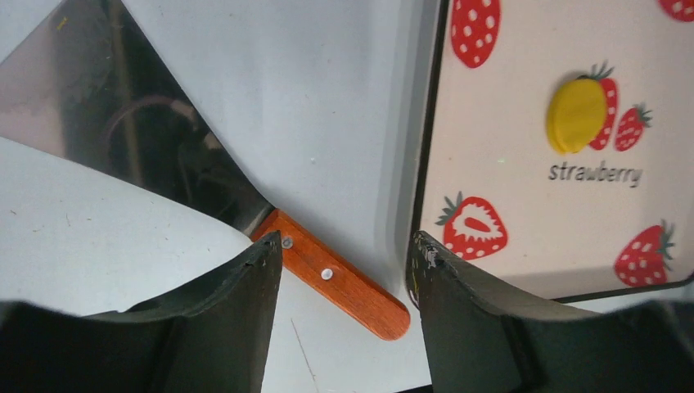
Check whether the end effector's approach axis comes within 0.04 m of the orange wooden tool handle at <350, 290>. Return a boolean.
false
What depth would a depth sensor at the camera report for the orange wooden tool handle at <350, 290>?
0.201 m
